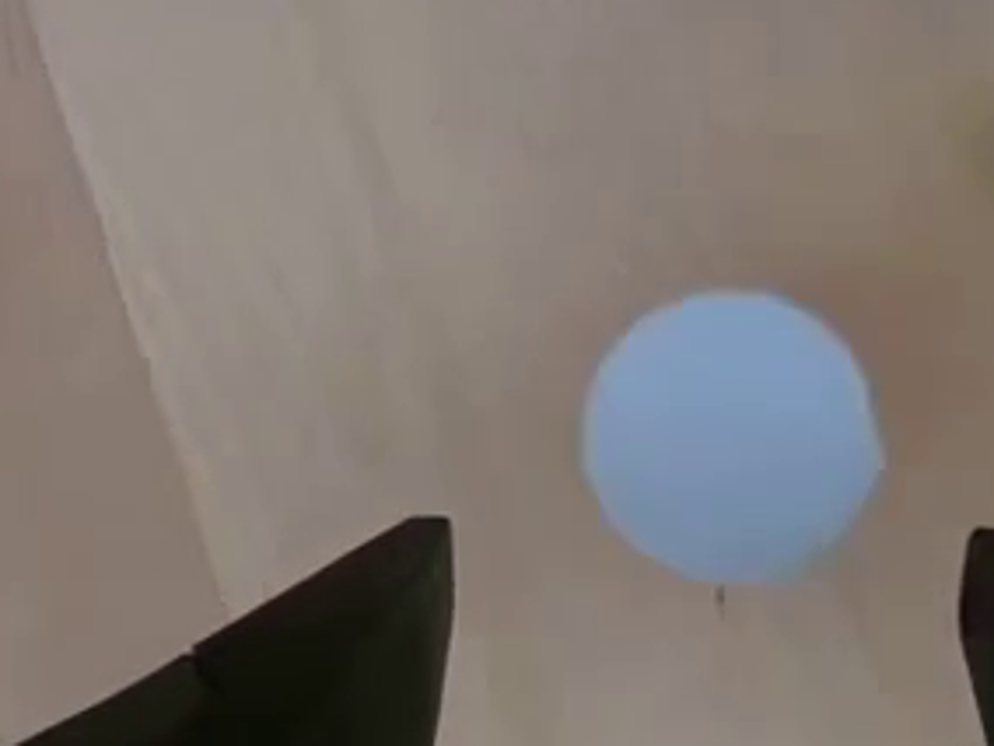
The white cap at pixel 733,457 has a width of three centimetres.
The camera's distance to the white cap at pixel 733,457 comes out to eleven centimetres.
